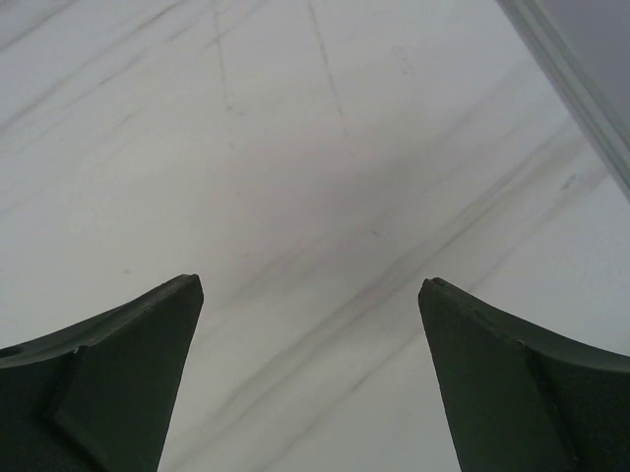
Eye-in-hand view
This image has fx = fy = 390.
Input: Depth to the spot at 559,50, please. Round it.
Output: 31 cm.
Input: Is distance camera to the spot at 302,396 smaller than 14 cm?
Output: No.
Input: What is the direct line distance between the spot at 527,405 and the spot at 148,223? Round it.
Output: 28 cm.
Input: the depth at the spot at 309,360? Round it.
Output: 25 cm.
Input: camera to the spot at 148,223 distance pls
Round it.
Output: 30 cm.
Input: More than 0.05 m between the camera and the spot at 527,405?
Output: Yes.
